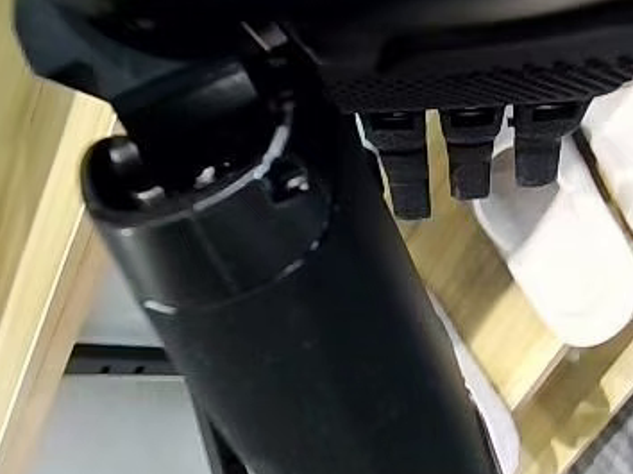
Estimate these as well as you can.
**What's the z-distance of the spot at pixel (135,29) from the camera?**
I'd estimate 2.3 inches.

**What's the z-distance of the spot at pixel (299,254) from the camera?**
I'd estimate 2.5 inches.

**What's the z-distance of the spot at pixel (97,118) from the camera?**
I'd estimate 8.4 inches.

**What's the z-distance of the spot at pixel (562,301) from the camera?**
I'd estimate 13.4 inches.

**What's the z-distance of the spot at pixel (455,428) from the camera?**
I'd estimate 3.2 inches.

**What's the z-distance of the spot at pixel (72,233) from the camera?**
I'd estimate 8.3 inches.

